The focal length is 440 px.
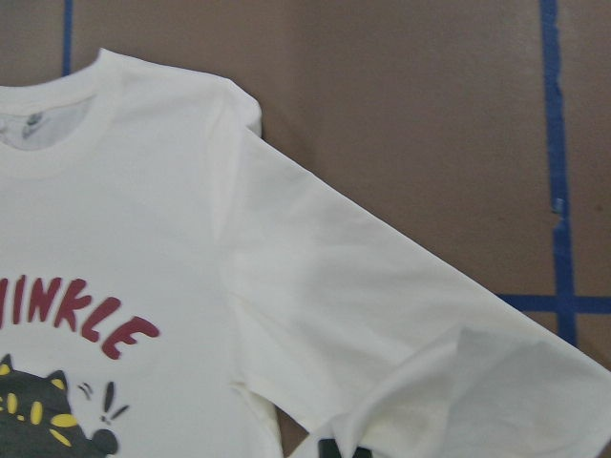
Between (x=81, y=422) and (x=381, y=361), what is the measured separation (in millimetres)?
258

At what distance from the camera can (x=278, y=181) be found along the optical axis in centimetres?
32.3

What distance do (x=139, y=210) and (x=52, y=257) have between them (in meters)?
0.095

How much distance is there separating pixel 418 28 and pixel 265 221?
0.175 meters

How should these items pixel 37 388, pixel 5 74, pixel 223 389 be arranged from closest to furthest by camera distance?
1. pixel 223 389
2. pixel 37 388
3. pixel 5 74

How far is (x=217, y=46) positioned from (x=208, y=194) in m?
0.123

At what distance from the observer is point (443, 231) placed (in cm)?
29.3

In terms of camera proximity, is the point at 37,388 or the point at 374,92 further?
the point at 37,388

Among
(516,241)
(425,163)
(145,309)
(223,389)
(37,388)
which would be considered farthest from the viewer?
(37,388)

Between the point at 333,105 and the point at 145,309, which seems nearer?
the point at 333,105

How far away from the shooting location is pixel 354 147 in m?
0.317

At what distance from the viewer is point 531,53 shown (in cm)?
28.4

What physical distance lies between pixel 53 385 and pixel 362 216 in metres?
0.300

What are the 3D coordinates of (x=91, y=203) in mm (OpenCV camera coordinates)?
(-188, -21, 386)

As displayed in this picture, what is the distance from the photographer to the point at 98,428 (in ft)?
1.176

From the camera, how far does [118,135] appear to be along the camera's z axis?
38.7 centimetres

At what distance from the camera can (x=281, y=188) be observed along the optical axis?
0.323 meters

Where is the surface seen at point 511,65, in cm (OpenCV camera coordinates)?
(13.3, -10.6, 28.7)

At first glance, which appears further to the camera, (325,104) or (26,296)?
(26,296)

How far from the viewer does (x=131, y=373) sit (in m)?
0.353

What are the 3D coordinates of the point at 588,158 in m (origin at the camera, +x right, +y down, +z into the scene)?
(0.172, -0.042, 0.269)

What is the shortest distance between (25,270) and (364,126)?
32.7cm

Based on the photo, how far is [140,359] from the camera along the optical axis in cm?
35.2
